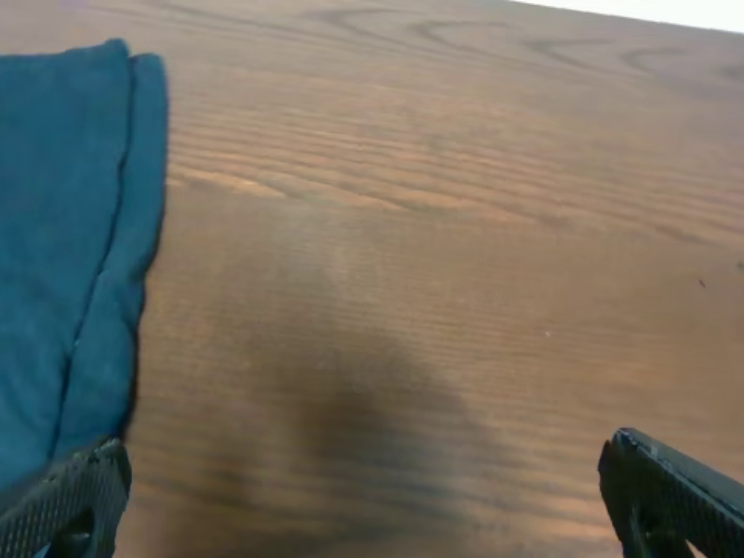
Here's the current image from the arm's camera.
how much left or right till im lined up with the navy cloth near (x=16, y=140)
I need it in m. Left: 0.209 metres.
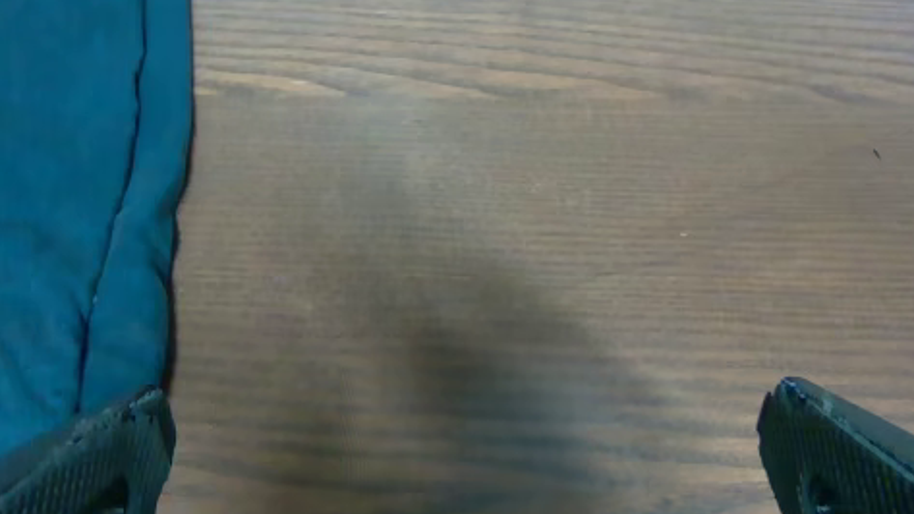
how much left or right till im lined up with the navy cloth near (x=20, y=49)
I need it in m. Left: 0.219 metres.
